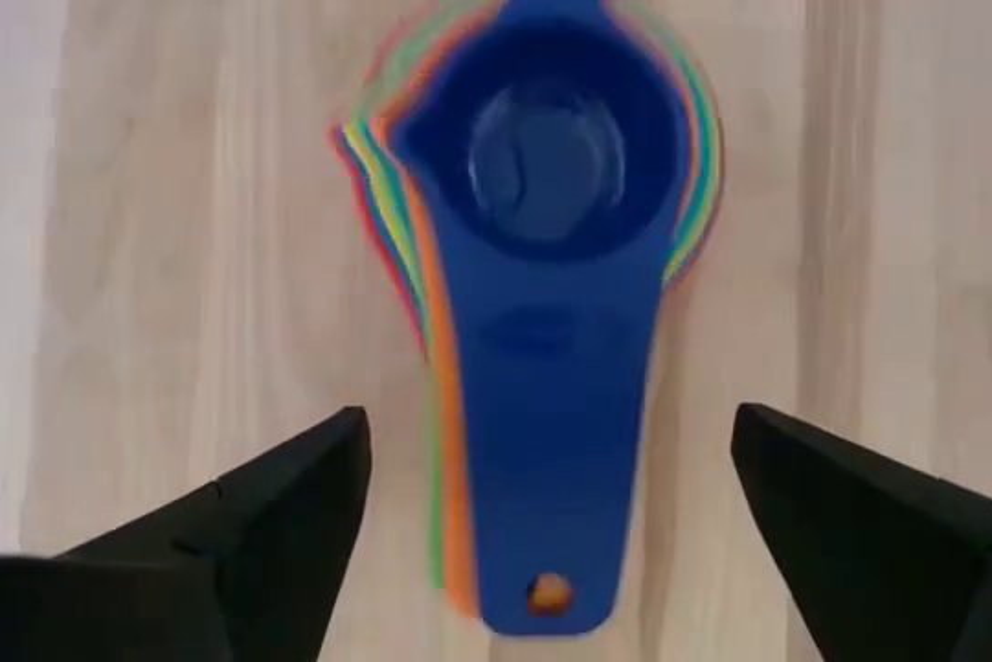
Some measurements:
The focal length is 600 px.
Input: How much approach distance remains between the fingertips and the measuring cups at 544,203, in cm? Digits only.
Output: 3.4
